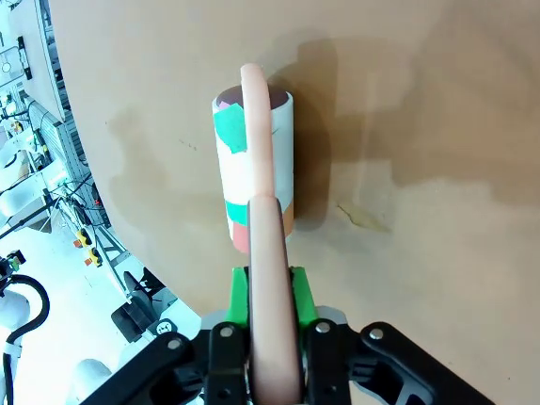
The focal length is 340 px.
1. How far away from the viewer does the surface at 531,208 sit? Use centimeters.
Looks like 11.5 cm.
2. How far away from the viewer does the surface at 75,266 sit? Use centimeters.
Looks like 331.9 cm.
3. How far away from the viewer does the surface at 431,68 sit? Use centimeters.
Looks like 12.1 cm.
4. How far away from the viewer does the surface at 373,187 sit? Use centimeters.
Looks like 17.3 cm.
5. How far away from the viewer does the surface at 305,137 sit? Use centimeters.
Looks like 19.0 cm.
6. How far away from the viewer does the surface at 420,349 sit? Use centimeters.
Looks like 9.0 cm.
